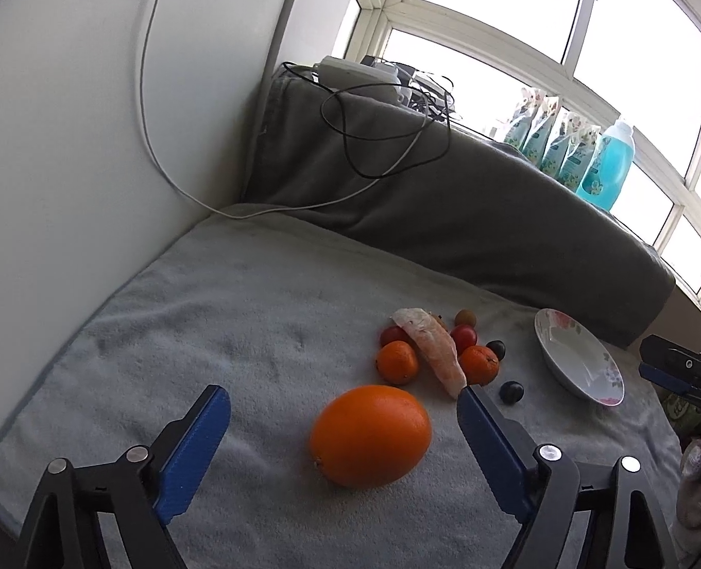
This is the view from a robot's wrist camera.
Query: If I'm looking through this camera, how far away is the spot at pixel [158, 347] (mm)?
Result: 209 millimeters or so.
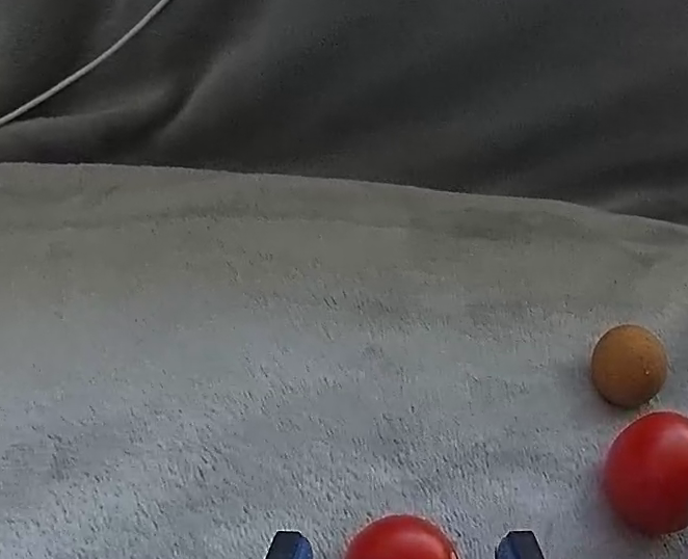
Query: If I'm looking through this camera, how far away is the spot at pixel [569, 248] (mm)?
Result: 248 millimeters or so.
